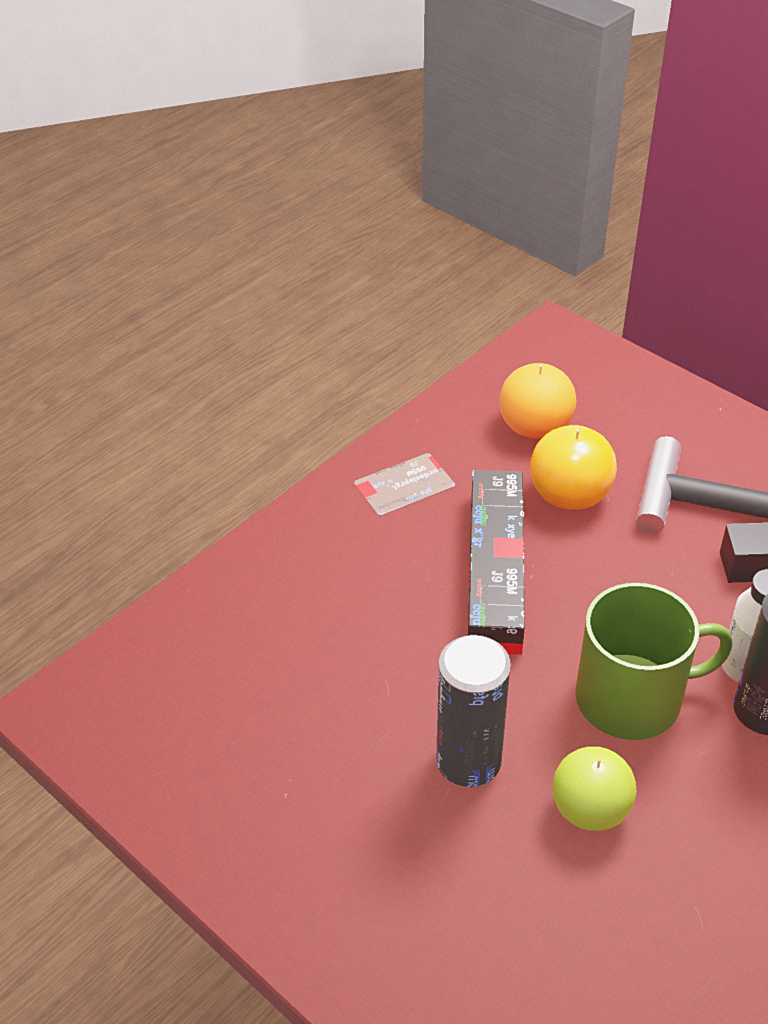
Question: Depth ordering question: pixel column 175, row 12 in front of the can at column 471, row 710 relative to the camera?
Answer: no

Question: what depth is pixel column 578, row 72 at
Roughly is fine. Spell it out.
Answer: two hundred sixty centimetres

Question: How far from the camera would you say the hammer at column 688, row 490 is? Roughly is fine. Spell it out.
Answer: one hundred twenty-seven centimetres

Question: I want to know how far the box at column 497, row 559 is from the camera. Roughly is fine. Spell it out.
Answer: one hundred nineteen centimetres

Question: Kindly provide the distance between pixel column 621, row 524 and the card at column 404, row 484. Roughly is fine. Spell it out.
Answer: twenty-one centimetres

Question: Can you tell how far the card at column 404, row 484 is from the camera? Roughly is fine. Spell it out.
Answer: one hundred thirty-one centimetres

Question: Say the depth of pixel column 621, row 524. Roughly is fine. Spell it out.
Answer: one hundred twenty-seven centimetres

